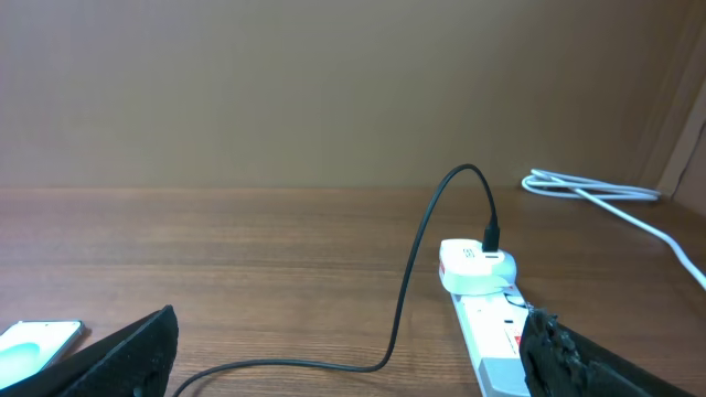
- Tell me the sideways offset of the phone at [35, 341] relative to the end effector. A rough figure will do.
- 28cm to the left
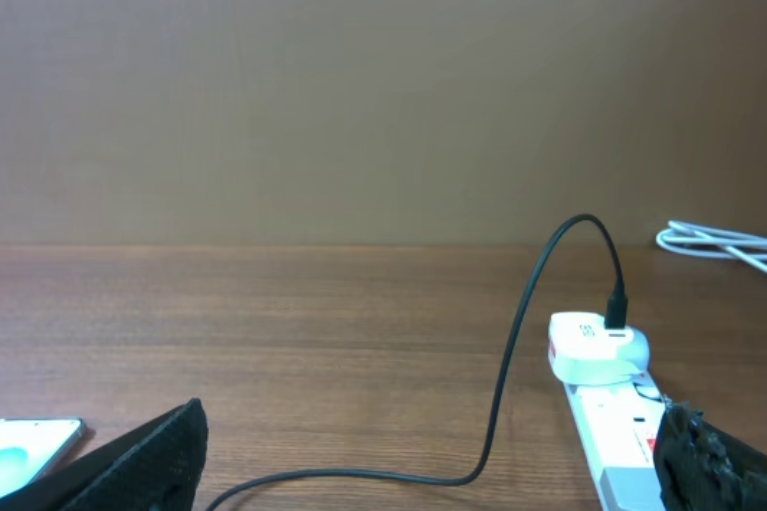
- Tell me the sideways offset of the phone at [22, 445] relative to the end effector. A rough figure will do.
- 28cm to the left
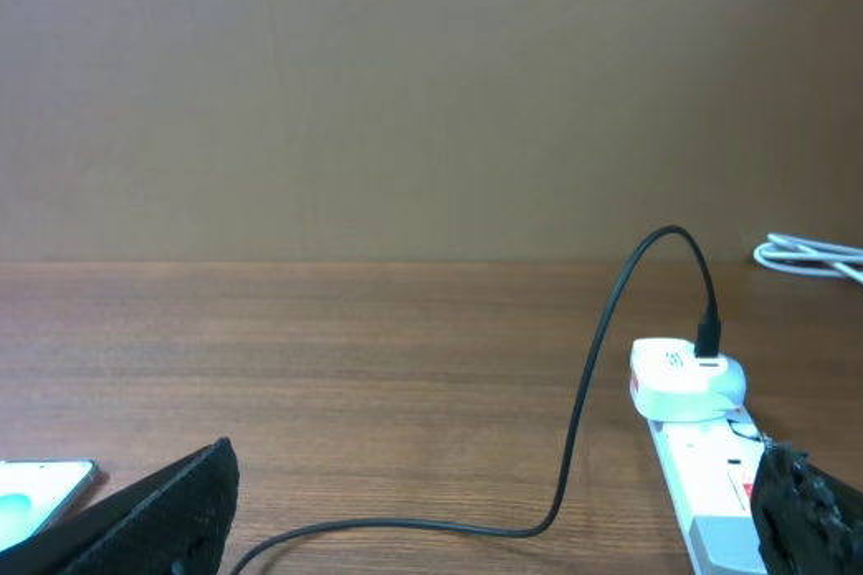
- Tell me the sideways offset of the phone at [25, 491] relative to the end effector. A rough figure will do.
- 28cm to the left
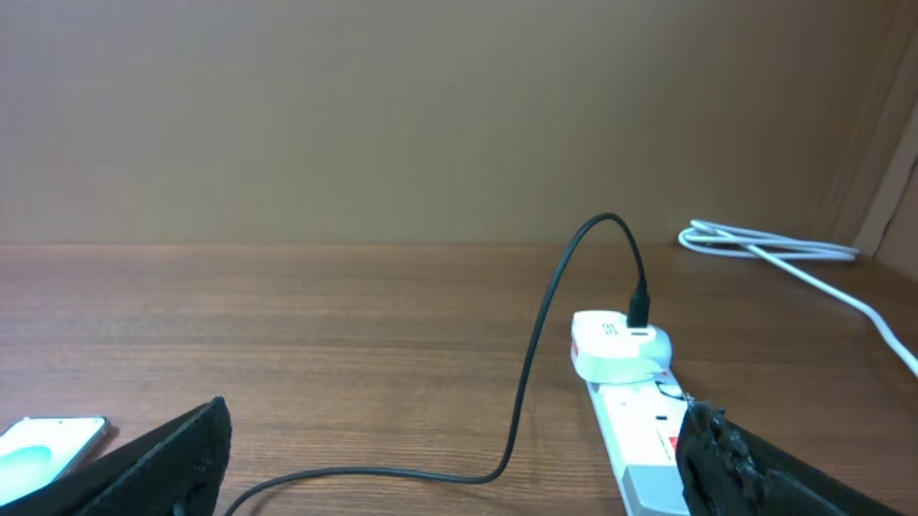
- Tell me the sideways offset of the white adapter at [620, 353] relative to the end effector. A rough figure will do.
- 12cm to the right
